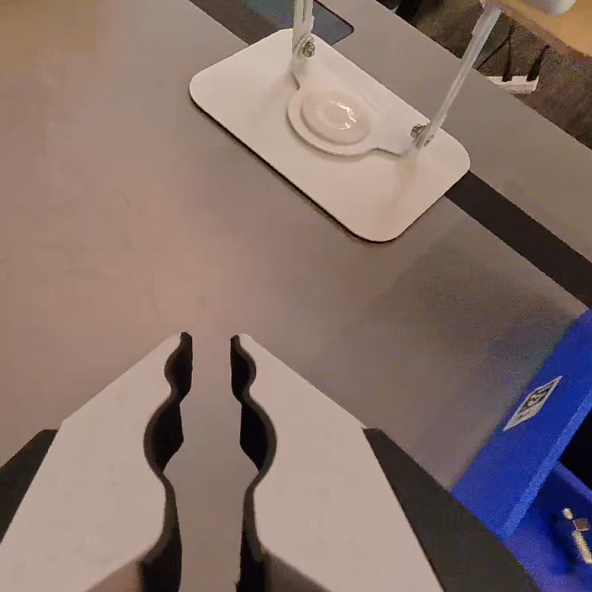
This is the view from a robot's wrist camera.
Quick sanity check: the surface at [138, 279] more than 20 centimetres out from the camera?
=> yep
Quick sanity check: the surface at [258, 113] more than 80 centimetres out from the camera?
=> nope
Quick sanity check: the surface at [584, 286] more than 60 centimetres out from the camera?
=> nope
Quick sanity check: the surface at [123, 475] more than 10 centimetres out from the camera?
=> nope
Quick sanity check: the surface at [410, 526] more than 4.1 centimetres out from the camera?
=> yep
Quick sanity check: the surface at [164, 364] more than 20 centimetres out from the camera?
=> nope
